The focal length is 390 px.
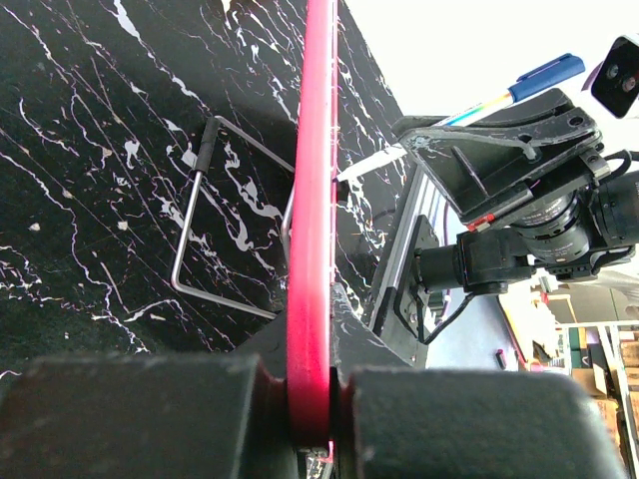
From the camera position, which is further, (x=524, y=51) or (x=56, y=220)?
(x=524, y=51)

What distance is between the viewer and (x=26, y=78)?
0.23 m

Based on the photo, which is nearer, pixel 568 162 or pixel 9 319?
pixel 9 319

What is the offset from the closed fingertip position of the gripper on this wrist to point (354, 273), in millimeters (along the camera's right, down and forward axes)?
(42, 17, 310)

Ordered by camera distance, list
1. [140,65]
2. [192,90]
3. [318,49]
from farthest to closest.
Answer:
[192,90]
[140,65]
[318,49]

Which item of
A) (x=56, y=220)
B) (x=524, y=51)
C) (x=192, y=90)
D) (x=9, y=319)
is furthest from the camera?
(x=524, y=51)

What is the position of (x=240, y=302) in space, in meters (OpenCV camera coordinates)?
(-0.066, 0.049, 0.317)

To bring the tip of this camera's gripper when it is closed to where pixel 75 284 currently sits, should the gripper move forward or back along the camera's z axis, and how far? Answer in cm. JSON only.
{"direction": "forward", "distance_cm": 7.5}

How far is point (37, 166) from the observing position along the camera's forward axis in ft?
0.72

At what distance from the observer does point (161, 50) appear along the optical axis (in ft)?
0.99

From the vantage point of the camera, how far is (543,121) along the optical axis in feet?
0.83

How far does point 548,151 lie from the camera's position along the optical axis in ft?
0.83

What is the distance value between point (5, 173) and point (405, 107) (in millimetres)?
609

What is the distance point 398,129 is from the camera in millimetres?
257

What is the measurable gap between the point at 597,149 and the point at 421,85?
483mm

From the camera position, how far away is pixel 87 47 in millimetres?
256

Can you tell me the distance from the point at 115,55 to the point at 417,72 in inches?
20.94

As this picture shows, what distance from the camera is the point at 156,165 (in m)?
0.28

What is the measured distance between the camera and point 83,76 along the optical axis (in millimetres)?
250

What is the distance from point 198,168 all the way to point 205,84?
8.0 centimetres

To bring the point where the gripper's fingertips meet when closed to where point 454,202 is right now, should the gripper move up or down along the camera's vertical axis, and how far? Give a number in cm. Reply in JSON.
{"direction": "up", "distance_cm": 4.9}

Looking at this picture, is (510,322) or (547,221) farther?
(510,322)

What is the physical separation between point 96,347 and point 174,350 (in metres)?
0.05

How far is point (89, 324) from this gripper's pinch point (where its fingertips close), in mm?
157

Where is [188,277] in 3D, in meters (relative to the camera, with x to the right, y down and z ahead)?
(-0.097, 0.025, 0.284)

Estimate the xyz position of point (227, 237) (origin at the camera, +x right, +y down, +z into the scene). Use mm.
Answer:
(-77, -5, 319)

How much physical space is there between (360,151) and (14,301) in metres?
0.42
